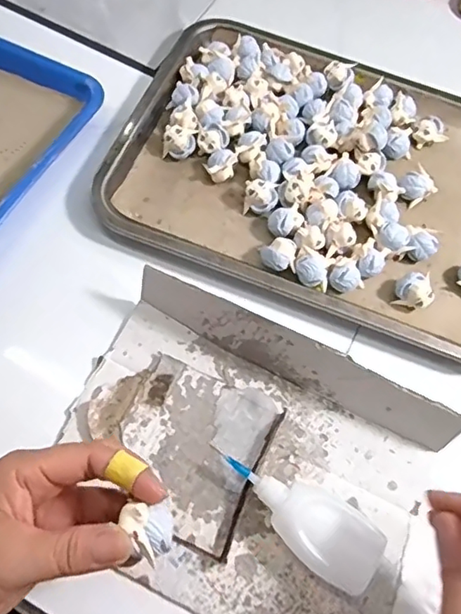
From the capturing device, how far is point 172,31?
1.696 ft

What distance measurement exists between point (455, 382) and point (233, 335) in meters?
0.172

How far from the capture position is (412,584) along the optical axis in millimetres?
347

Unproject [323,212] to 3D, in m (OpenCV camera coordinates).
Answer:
(0.072, -0.074, 0.418)

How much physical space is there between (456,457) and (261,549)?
0.147 m

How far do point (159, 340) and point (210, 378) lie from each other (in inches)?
1.77

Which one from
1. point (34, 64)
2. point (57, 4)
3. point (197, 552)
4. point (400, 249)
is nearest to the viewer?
point (197, 552)

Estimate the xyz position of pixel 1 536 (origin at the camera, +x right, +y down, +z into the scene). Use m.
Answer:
(-0.102, 0.102, 0.247)

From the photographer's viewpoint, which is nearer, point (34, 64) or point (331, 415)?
point (331, 415)

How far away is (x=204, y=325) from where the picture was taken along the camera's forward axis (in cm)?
37.8

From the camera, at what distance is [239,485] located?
1.159 feet

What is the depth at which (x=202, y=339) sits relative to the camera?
39.0 centimetres

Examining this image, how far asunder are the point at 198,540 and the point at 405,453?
149 mm

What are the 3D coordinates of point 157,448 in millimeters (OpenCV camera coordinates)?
(-48, 92, 359)

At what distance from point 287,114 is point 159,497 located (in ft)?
1.090

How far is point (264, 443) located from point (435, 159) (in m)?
0.297

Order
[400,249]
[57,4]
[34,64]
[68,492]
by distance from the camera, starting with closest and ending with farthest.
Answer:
[68,492]
[400,249]
[34,64]
[57,4]

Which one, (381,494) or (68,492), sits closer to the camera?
(68,492)

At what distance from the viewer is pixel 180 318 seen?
15.11 inches

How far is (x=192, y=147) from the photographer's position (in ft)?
1.451

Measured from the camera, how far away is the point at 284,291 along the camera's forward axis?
1.298 ft

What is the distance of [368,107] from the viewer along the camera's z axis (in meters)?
0.477

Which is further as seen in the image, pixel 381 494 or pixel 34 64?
pixel 34 64
